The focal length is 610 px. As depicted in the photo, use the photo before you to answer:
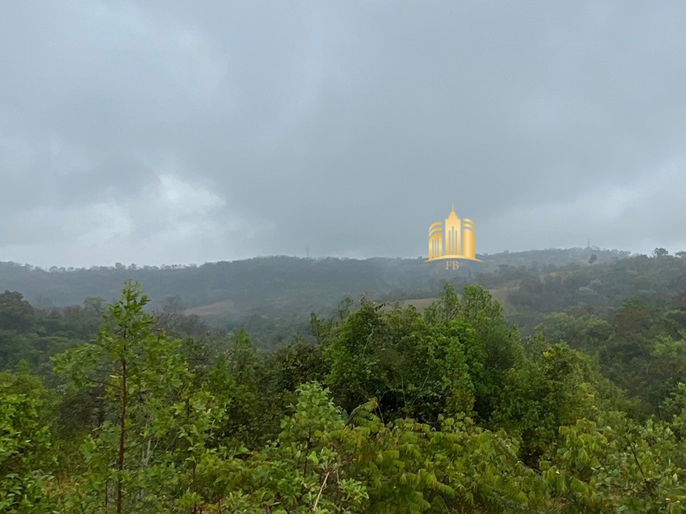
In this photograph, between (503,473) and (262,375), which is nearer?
(503,473)

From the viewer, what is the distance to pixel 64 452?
8009 mm

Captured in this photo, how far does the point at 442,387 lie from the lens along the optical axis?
10496 millimetres

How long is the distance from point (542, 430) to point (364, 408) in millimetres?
4874

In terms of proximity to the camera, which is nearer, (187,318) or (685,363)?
(685,363)

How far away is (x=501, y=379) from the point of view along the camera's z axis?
11495 mm

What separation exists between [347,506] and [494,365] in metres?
8.25

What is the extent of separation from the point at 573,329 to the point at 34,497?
4689cm

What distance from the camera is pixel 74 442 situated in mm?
9997

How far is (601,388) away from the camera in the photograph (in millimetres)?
17585

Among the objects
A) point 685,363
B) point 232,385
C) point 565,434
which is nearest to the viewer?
point 565,434

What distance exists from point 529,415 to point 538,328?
18.1 ft

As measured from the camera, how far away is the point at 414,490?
4.79 meters

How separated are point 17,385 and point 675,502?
9.04 m

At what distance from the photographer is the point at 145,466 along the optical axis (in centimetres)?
448

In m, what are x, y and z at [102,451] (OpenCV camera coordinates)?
(-1.55, 1.33, 4.58)

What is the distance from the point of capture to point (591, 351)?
37975 mm

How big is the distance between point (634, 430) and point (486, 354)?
680cm

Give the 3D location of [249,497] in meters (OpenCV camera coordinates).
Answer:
(-0.56, 1.64, 4.40)

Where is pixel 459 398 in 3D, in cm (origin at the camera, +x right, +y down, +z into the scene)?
(195, 226, 950)

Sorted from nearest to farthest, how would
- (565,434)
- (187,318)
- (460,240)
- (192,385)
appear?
(565,434)
(192,385)
(460,240)
(187,318)

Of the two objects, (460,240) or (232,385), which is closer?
(232,385)

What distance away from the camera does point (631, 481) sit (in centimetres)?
419
